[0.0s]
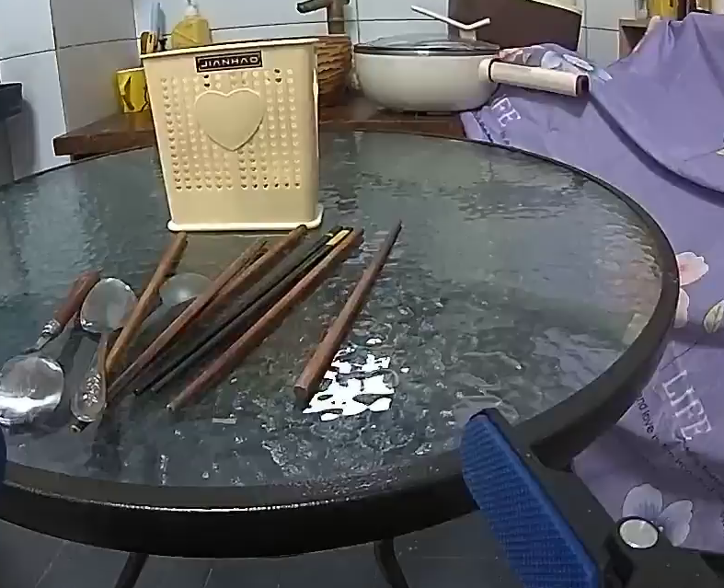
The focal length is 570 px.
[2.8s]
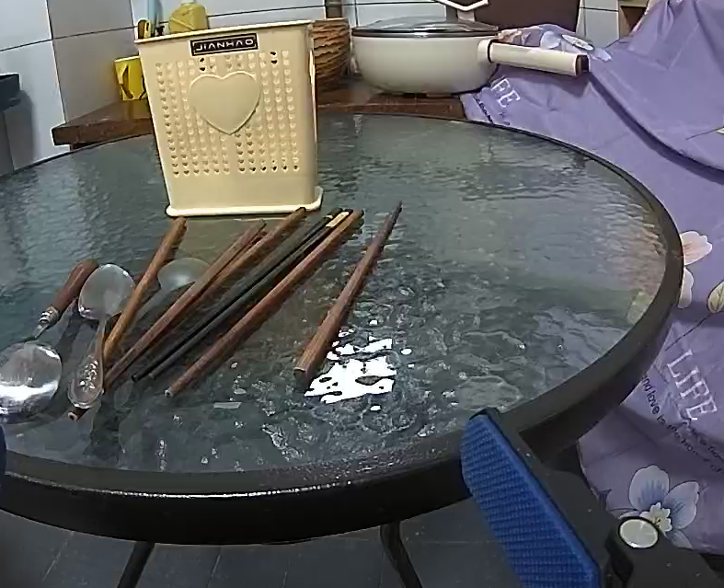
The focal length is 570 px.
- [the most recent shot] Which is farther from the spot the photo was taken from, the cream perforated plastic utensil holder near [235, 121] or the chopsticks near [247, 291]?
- the cream perforated plastic utensil holder
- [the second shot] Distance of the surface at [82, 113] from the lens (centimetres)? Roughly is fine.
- 109 cm.
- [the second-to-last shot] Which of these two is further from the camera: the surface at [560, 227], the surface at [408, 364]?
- The surface at [560, 227] is further away.
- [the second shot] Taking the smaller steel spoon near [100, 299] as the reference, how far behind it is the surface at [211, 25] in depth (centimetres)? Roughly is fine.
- By about 98 cm.
